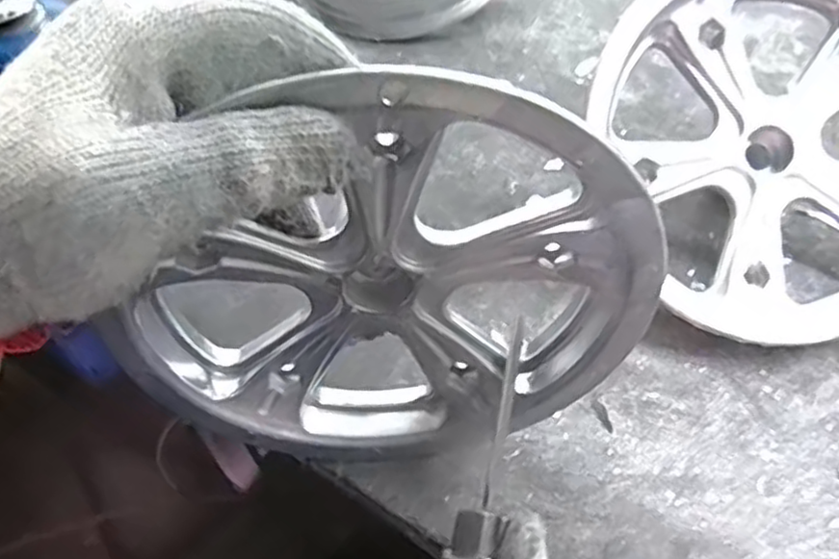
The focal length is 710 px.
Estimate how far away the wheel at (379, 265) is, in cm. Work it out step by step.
Edges: (97, 322), (650, 319)
Physical size ≈ 22.6 cm
Size in pixels = √((650 − 97)² + (322 − 319)²) = 553 px
Distance from the camera = focal length × physical size ÷ size in pixels = 710 × 22.6 ÷ 553 = 29.0 cm
